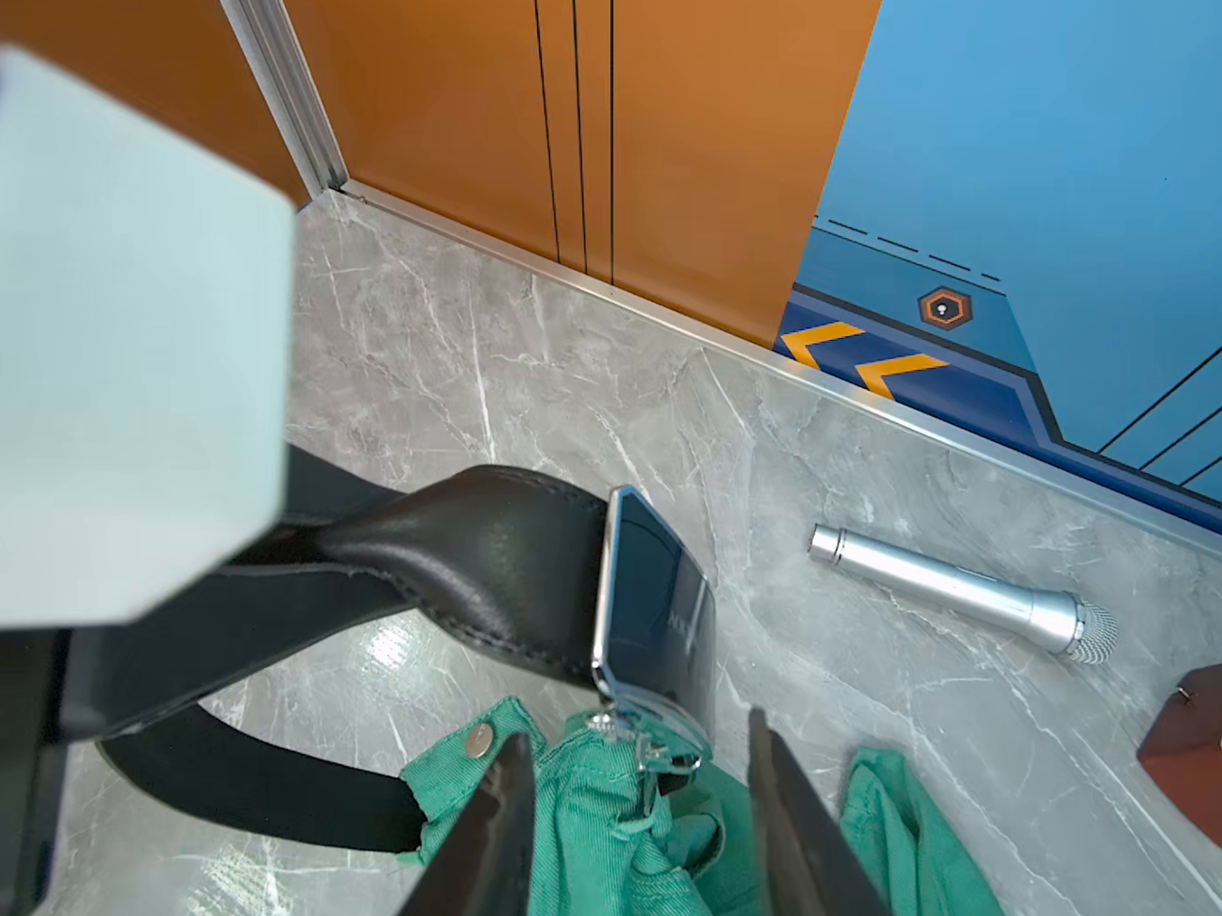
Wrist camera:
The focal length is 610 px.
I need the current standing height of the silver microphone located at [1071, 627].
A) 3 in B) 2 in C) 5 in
B) 2 in
